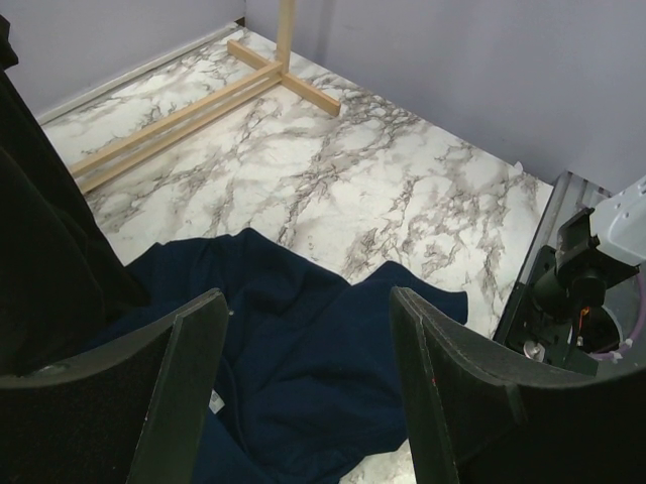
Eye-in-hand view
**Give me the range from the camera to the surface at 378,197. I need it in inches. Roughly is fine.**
Looks like 24 in.

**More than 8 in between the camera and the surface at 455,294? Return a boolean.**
True

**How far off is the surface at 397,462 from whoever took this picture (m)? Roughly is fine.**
The surface at 397,462 sits about 0.41 m away.

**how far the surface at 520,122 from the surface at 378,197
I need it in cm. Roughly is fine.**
Roughly 32 cm.

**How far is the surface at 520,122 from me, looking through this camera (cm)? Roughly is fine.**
It's roughly 71 cm from the lens.

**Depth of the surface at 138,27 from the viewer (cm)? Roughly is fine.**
Approximately 68 cm.

